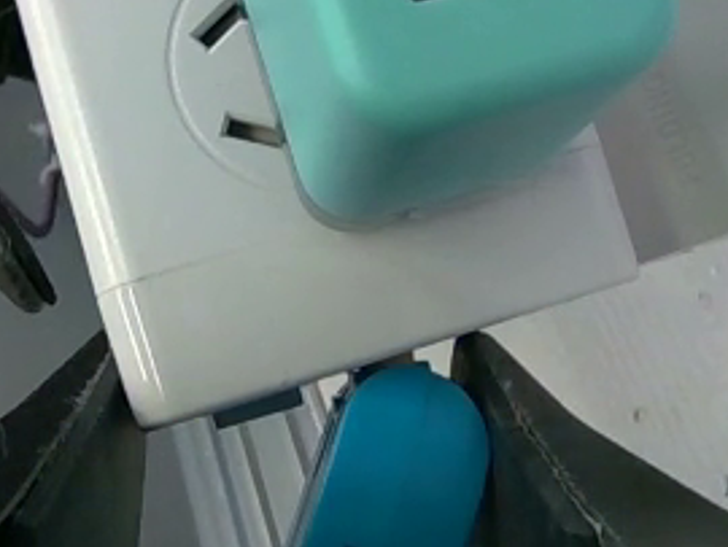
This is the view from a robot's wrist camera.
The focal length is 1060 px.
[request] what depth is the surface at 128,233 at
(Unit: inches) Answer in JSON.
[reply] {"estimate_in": 4.4}
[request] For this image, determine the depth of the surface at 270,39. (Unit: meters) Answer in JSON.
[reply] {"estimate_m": 0.095}
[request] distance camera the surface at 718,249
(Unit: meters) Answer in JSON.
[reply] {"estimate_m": 0.275}
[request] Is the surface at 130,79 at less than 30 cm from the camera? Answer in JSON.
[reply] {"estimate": true}
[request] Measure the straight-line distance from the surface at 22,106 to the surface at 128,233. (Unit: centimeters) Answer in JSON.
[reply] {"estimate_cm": 60.5}
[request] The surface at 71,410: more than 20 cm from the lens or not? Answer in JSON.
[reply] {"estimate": false}
